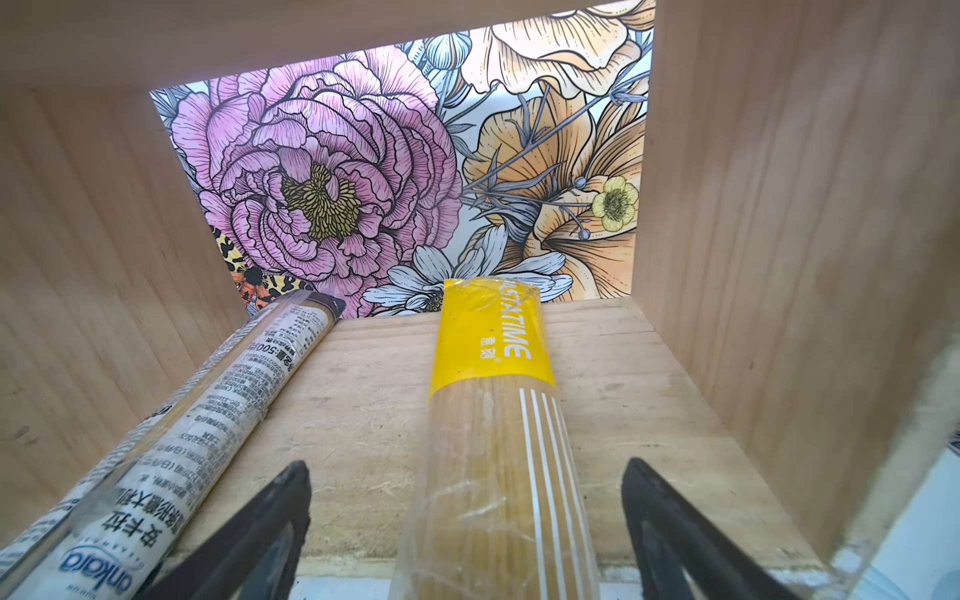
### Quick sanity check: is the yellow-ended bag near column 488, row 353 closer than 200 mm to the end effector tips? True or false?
True

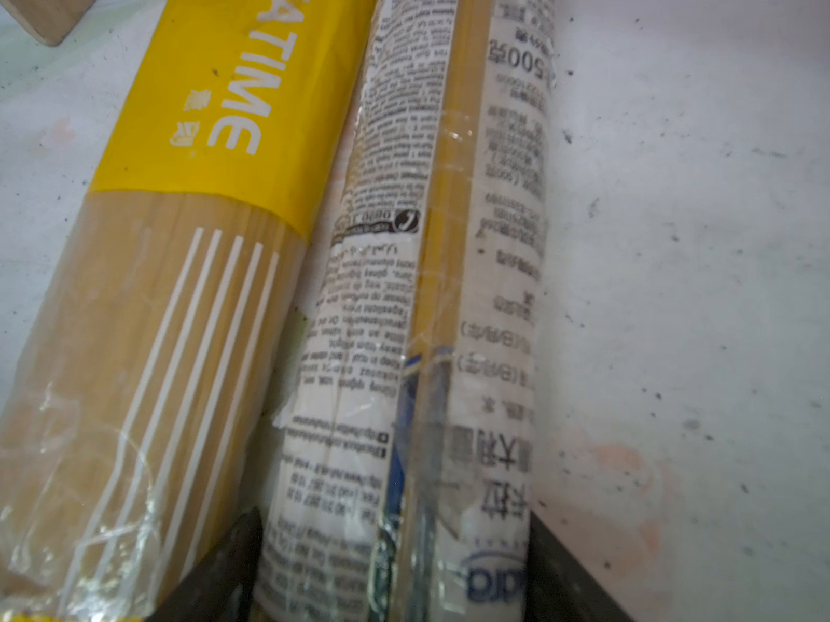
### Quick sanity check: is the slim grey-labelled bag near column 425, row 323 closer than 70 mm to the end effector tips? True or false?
True

